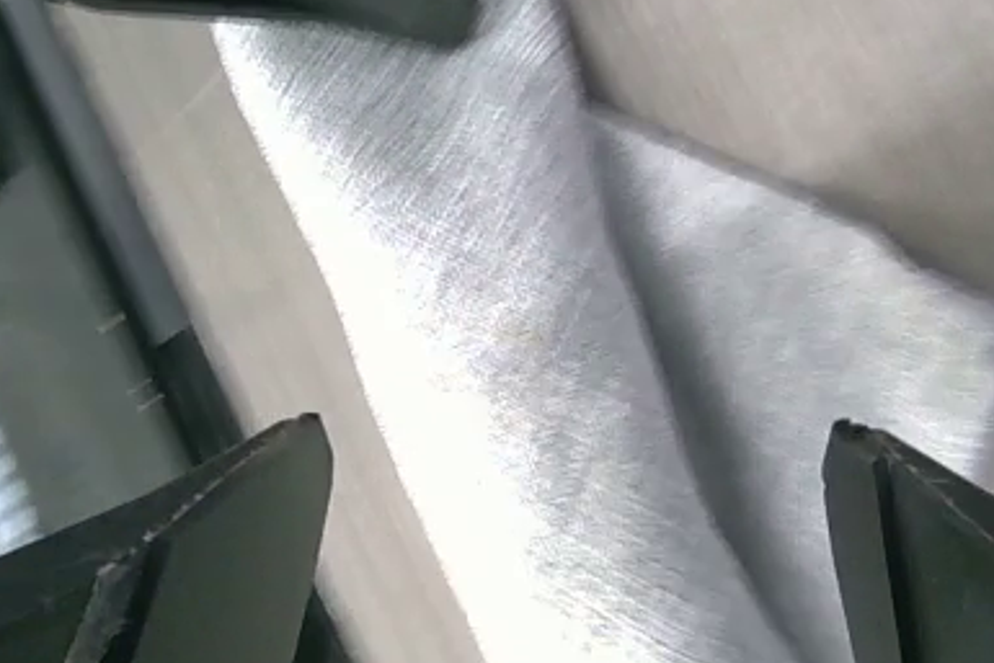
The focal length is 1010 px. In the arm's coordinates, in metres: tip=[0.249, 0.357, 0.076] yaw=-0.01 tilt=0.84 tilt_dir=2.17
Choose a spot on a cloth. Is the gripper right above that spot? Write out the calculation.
Cloth: at (610, 341)
Where the gripper would land: (746, 364)
Offset right in the picture ~ -0.020 m
Offset up in the picture ~ 0.005 m
Picture right, in the arm's axes = (cos(yaw), sin(yaw)) = (cos(-0.01), sin(-0.01)) = (1.000, -0.010)
Picture up, in the arm's axes = (-sin(yaw), cos(yaw)) = (0.010, 1.000)
Move = offset right * picture right + offset up * picture up = -0.020 * (1.000, -0.010) + 0.005 * (0.010, 1.000) = (-0.020, 0.005) m
Goal = tip + move = (0.249, 0.357) + (-0.020, 0.005) = (0.229, 0.362) m
Length of the move = sqrt((-0.020)**2 + 0.005**2) = 0.021 m
Lined up (within 0.02 m)? 0.021 >= 0.02, so no
